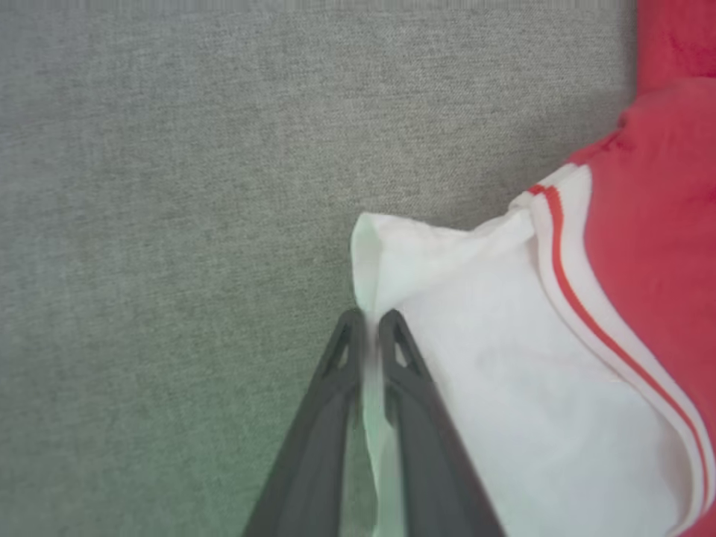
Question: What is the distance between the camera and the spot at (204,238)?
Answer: Around 0.123 m

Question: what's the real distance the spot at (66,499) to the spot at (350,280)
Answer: Around 0.111 m

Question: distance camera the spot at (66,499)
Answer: Around 0.110 m

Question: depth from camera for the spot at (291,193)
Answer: Around 0.127 m

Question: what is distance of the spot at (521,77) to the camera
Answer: Around 0.143 m

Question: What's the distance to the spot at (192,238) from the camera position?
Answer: Around 0.123 m

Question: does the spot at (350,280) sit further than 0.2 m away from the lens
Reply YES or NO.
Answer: NO

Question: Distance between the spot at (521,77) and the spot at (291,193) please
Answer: Around 0.102 m

